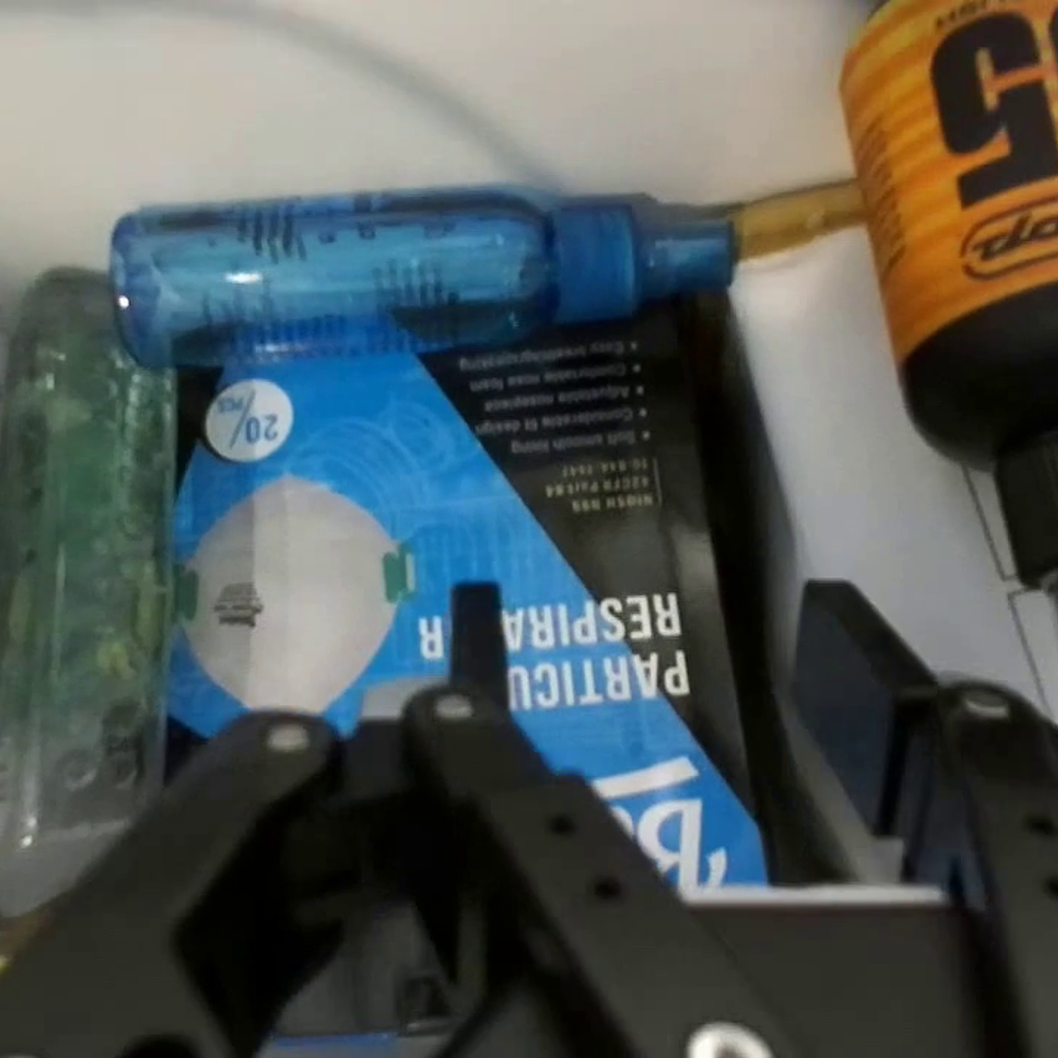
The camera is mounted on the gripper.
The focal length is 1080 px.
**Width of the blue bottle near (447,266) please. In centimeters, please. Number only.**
3.1

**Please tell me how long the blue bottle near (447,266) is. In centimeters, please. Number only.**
12.1

